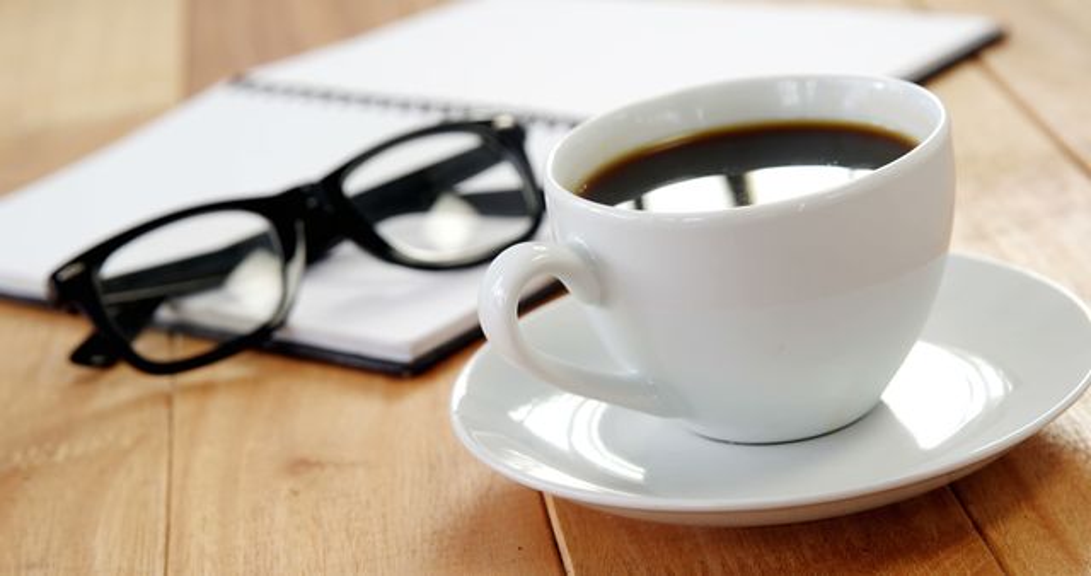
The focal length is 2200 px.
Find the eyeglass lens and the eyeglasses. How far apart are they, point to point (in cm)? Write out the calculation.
Eyeglass lens: at (442, 196), depth ≈ 65.7 cm
Eyeglasses: at (292, 232), depth ≈ 62.7 cm
Offset across the image ≈ 4.3 cm
Depth offset = 65.7 - 62.7 = 3.0 cm
Total distance = √(offset across the image² + depth offset²) = √(4.3² + 3.0²) = 5.2 cm
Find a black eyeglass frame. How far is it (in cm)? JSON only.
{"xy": [295, 239], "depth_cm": 62.7}
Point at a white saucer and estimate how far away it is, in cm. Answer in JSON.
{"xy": [846, 471], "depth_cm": 47.4}
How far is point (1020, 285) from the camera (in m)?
0.514
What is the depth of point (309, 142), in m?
0.727
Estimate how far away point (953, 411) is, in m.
0.486
